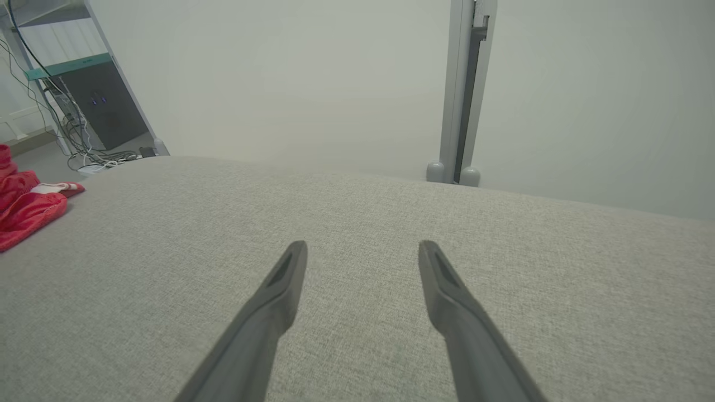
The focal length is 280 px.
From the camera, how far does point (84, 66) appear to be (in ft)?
5.118

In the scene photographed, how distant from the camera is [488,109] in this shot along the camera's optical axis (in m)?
0.504

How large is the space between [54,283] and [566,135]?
70.1 centimetres

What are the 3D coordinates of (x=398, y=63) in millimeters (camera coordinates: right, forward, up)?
(80, 527, 308)

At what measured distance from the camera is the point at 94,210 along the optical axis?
0.319 meters

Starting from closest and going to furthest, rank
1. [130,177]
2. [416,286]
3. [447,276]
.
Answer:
[447,276]
[416,286]
[130,177]

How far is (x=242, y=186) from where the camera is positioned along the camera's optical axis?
13.32 inches

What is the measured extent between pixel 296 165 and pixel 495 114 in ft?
1.692

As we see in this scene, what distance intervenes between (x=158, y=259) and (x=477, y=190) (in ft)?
1.051

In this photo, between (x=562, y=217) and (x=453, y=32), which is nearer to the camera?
(x=562, y=217)

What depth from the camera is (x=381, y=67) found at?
54.4 cm

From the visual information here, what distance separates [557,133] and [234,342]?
1.948 feet

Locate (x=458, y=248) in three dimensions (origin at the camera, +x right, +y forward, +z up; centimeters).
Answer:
(7.7, 20.9, -1.9)

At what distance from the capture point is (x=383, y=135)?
628mm

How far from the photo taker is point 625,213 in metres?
0.244

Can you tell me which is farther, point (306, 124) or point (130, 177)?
point (306, 124)

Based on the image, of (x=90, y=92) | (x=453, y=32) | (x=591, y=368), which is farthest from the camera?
(x=90, y=92)

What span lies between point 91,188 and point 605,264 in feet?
1.962

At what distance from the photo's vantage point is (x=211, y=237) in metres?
0.249

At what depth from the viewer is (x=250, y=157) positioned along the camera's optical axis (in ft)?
2.753

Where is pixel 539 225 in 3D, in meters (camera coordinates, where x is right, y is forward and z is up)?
(0.153, 0.229, -0.002)

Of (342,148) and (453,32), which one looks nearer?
(453,32)

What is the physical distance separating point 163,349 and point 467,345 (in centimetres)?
17.7
